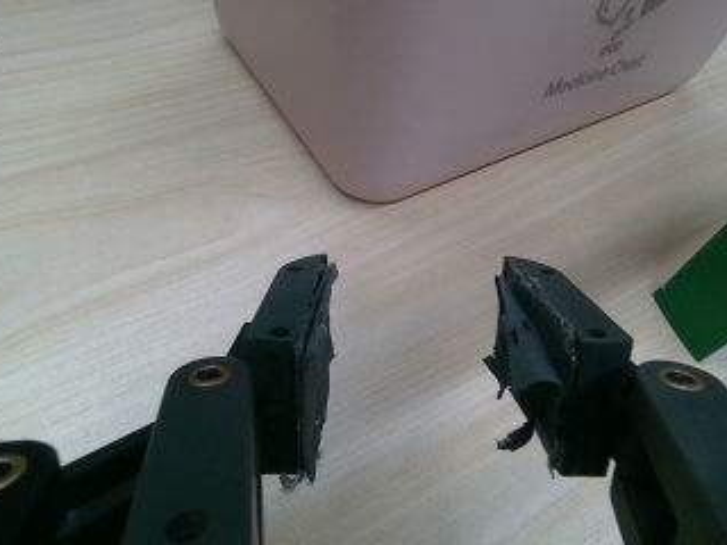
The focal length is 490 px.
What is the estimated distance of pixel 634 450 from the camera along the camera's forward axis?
7.0 cm

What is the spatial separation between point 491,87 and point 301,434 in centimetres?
12.9

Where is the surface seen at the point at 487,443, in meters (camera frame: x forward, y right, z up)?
(0.140, 0.035, -0.049)

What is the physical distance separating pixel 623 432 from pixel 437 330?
0.286 feet

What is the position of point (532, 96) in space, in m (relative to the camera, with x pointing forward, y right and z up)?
(0.175, 0.061, 0.063)

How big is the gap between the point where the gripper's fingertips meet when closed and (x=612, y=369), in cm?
4.6

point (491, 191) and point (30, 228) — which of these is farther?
point (491, 191)

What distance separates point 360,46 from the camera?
0.443ft

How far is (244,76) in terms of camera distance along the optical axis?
0.737ft

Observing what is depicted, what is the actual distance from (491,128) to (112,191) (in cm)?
14.1

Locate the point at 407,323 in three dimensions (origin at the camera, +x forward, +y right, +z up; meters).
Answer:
(0.159, 0.014, -0.017)

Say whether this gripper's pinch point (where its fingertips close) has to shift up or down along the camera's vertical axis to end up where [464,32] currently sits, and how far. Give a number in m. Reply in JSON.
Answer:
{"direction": "up", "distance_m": 0.072}

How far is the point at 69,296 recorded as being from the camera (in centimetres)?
15.6

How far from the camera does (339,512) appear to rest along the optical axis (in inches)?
4.99

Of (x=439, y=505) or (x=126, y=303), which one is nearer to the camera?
(x=439, y=505)

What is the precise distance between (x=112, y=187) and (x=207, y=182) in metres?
0.03

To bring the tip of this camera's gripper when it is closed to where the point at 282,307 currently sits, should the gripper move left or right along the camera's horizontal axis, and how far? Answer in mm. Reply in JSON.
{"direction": "left", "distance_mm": 26}

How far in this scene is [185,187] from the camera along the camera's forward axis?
18.5 cm

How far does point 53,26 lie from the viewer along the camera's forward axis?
0.772 ft

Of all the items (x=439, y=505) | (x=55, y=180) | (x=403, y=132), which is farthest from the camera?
(x=55, y=180)

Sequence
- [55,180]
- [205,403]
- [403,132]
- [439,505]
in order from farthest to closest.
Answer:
[55,180] > [403,132] > [439,505] > [205,403]

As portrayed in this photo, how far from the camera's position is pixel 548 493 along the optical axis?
13.3 cm

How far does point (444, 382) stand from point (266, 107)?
0.14 metres

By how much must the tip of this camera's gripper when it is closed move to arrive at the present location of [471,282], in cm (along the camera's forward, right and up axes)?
(5.8, 2.5, 0.3)

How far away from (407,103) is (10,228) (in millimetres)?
141

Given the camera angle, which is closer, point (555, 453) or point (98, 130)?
point (555, 453)

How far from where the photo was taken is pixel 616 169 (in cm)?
21.0
